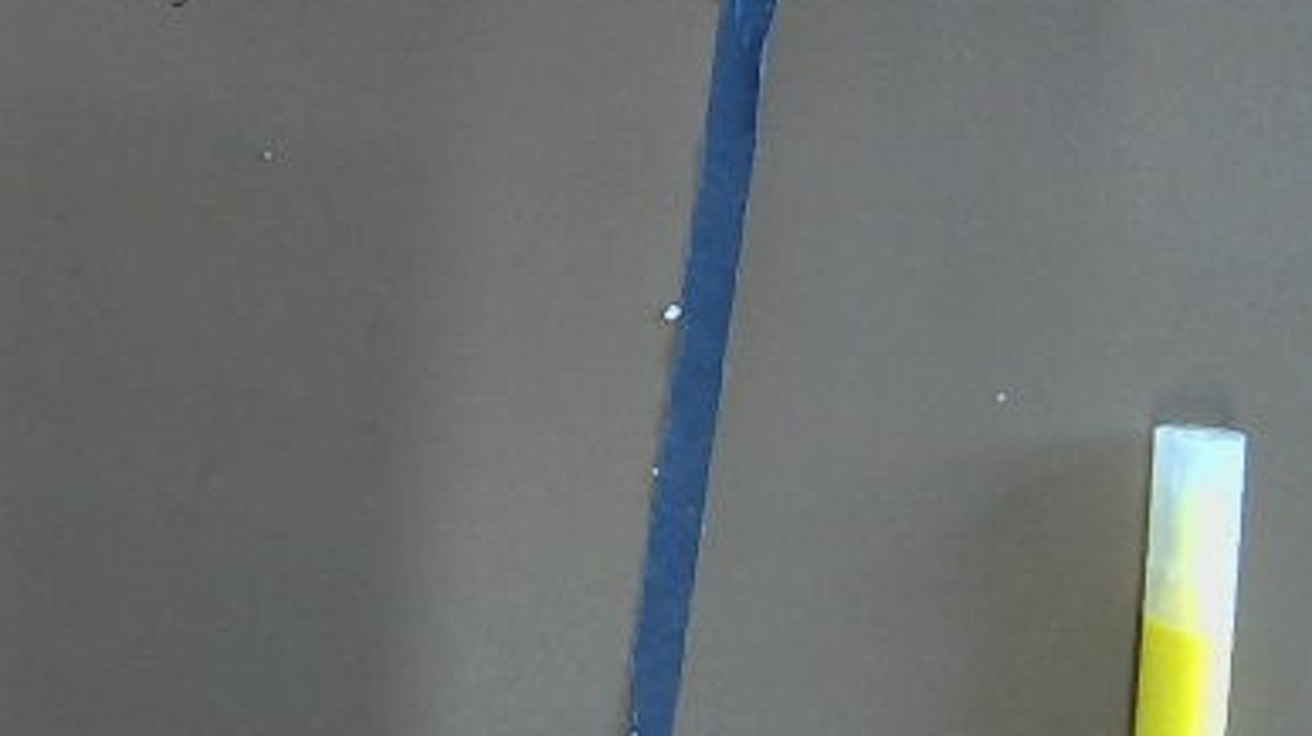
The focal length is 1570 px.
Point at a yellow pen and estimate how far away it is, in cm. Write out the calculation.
Position in the image: (1191, 564)
Edges: (1137, 715), (1225, 721)
Span in pixels = sqrt((1225 - 1137)^2 + (721 - 715)^2) = 88 px
Real span ≈ 1.6 cm
Distance from the camera = focal length * real span / span in pixels = 1570 * 1.6 / 88 = 28.5 cm
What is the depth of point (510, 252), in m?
0.30
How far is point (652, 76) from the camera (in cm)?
30.1
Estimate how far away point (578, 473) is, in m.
0.31
